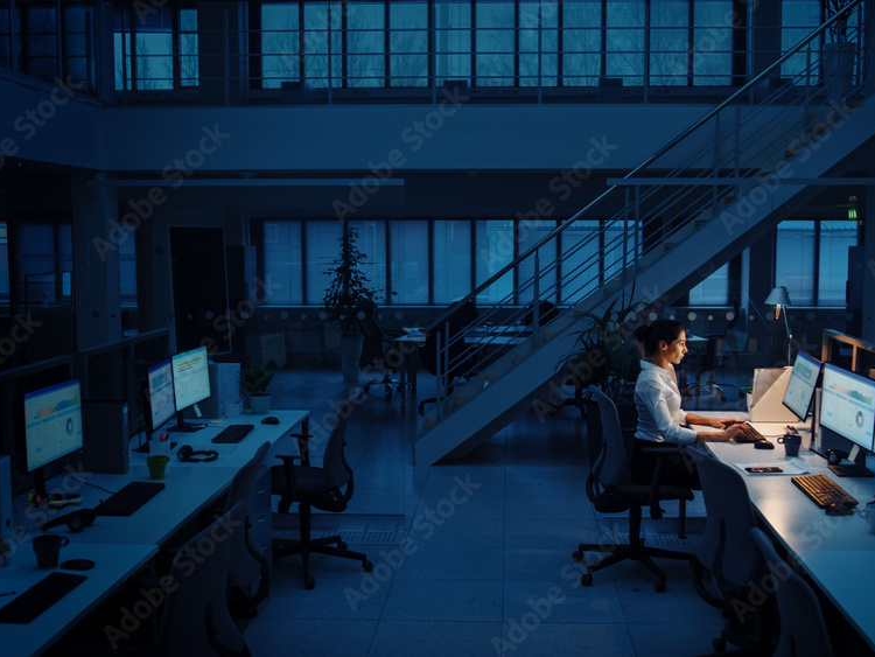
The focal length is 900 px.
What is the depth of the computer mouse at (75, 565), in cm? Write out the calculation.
Edges: (60, 565), (95, 565)
Physical size ≈ 11.2 cm
Size in pixels = 95 − 60 = 35 px
Distance = focal length × physical size / size in pixels = 900 × 11.2 / 35 = 288.0 cm
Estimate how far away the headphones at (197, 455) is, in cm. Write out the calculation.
Edges: (176, 453), (218, 454)
Physical size ≈ 20.3 cm
Size in pixels = √((218 − 176)² + (454 − 453)²) = 42 px
Distance = focal length × physical size / size in pixels = 900 × 20.3 / 42 = 435.0 cm
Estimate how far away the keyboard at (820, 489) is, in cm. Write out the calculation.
Edges: (791, 479), (857, 504)
Physical size ≈ 28.8 cm
Size in pixels = √((857 − 791)² + (504 − 479)²) = 71 px
Distance = focal length × physical size / size in pixels = 900 × 28.8 / 71 = 365.1 cm
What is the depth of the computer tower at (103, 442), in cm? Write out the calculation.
Edges: (104, 401), (105, 473)
Physical size ≈ 31.7 cm
Size in pixels = √((105 − 104)² + (473 − 401)²) = 72 px
Distance = focal length × physical size / size in pixels = 900 × 31.7 / 72 = 396.2 cm
